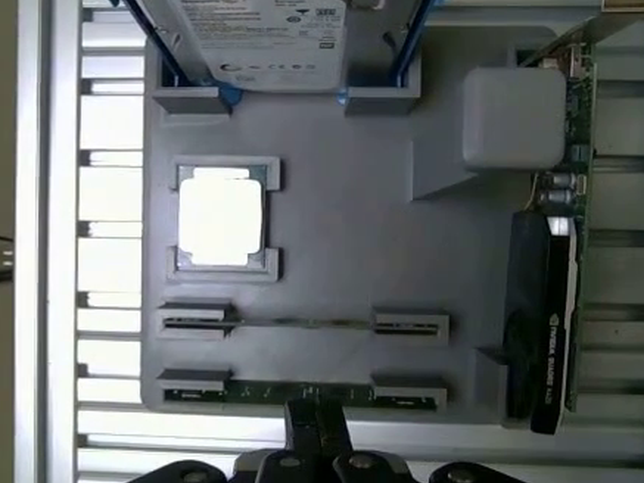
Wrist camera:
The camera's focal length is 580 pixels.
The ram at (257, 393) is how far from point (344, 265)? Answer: Roughly 8.0 cm
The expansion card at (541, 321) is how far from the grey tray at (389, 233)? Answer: Roughly 9.3 cm
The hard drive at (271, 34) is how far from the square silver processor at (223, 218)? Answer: Roughly 10.1 cm
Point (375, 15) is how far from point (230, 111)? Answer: Roughly 11.7 cm
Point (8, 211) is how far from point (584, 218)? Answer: Roughly 110.8 cm
